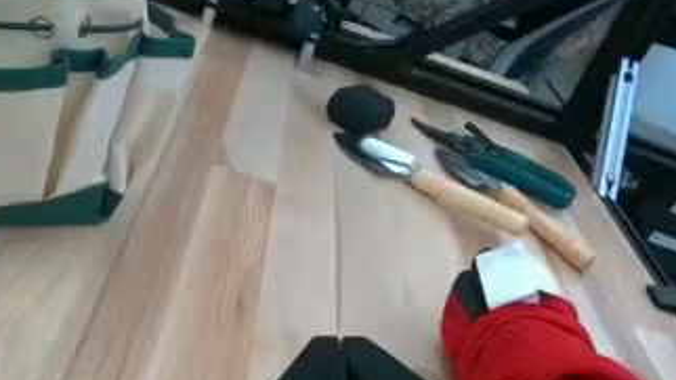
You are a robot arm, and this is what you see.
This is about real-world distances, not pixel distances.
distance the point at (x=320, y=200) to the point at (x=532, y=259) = 7 inches
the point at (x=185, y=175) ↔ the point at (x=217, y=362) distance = 7 inches
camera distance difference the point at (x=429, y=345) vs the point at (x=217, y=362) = 3 inches
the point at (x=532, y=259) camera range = 15 inches
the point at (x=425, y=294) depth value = 18 inches
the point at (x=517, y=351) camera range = 13 inches
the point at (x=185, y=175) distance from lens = 18 inches
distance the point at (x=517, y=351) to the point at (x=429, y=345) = 3 inches
